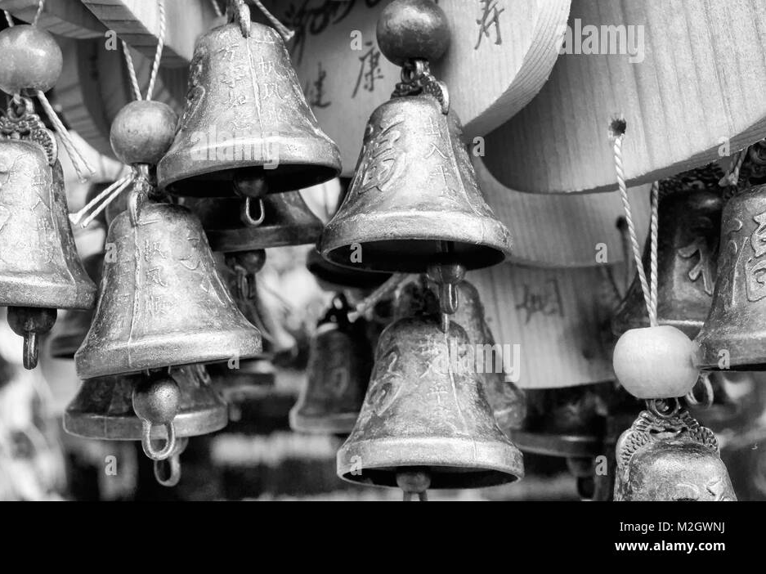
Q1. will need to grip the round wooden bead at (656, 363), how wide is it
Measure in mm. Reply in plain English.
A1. That'd be about 17 millimeters.

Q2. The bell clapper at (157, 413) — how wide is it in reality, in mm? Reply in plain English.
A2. About 9 millimeters, judging by the image.

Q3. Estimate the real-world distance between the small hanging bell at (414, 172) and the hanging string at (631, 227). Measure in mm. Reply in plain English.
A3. About 52 millimeters.

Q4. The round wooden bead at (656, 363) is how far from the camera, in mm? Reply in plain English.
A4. It's roughly 346 millimeters from the lens.

